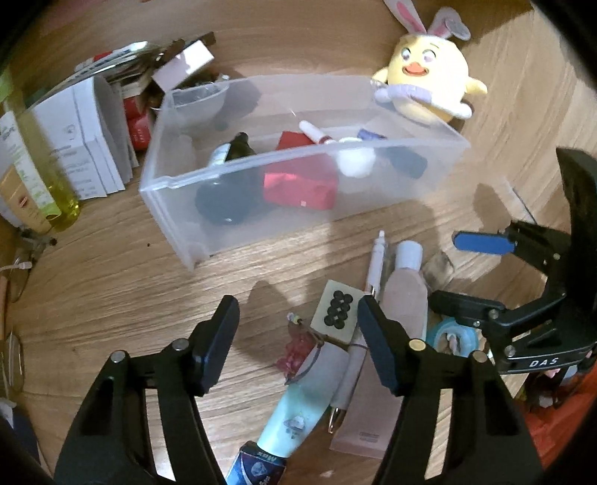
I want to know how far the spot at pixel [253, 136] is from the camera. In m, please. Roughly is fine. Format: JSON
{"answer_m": 0.25}
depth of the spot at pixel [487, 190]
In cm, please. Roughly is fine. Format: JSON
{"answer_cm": 24}
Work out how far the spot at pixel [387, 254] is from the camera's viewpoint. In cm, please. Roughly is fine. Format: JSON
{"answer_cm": 17}
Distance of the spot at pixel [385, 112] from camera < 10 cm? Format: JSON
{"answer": false}
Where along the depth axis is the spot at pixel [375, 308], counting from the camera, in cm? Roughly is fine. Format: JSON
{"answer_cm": 10}
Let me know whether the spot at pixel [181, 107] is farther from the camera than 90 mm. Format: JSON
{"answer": true}
